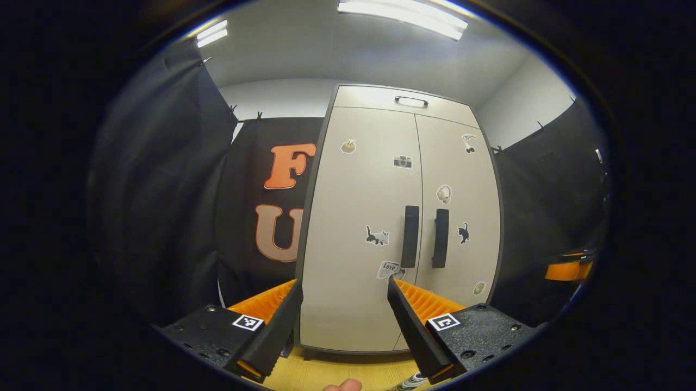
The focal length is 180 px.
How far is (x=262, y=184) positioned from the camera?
85.7cm

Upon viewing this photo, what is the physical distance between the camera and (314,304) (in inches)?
11.96

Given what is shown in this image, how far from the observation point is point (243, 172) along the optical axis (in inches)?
34.00

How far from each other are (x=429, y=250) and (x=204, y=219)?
935mm

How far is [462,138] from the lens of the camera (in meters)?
0.404

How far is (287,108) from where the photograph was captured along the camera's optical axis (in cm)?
132.9

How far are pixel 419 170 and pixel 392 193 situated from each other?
9.5 cm

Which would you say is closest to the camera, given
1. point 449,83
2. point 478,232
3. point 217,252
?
point 478,232

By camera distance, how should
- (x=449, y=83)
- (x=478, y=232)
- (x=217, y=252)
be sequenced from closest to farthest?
(x=478, y=232), (x=217, y=252), (x=449, y=83)

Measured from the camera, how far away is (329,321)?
0.290 metres

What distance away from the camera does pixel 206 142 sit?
61.1cm

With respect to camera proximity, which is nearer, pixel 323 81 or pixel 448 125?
pixel 448 125

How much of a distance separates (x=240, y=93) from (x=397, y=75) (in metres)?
1.844

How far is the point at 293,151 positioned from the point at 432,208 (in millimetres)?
813

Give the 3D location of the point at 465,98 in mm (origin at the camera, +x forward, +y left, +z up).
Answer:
(1257, -1301, 1241)

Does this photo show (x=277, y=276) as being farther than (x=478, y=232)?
Yes

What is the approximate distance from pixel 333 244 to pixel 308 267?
0.080m

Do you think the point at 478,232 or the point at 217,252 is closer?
the point at 478,232

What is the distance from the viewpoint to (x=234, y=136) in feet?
2.971

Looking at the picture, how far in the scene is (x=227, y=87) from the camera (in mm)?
1501

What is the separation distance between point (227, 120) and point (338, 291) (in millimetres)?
1137

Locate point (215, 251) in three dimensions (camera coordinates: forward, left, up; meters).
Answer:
(0.675, 0.691, -0.316)

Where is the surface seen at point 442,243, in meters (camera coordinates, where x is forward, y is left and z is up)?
(0.295, -0.188, -0.102)
